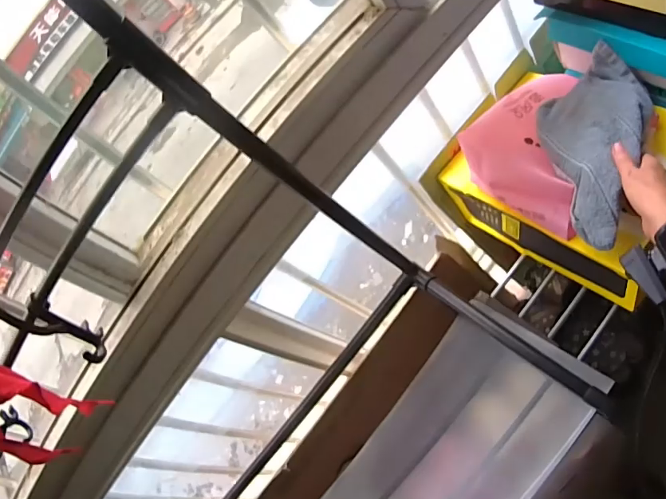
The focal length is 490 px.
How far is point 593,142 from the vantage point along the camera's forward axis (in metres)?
0.517

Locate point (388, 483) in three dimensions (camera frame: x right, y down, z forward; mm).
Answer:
(65, 335, 642)

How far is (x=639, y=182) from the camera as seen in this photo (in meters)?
0.439

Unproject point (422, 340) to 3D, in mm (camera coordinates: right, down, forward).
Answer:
(125, 131, 689)

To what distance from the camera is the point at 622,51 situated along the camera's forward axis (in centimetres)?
55.1

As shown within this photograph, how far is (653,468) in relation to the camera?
697 mm

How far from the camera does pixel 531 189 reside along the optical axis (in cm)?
58.7

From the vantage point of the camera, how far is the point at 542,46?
76.1 centimetres

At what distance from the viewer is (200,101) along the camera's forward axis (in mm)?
284

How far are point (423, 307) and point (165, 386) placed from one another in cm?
37.1

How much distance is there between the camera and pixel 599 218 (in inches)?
19.21

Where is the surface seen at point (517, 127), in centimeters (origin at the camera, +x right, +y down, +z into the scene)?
(25.7, -17.0, 63.7)

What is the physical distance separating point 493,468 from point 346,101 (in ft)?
1.627

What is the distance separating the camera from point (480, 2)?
53.4cm
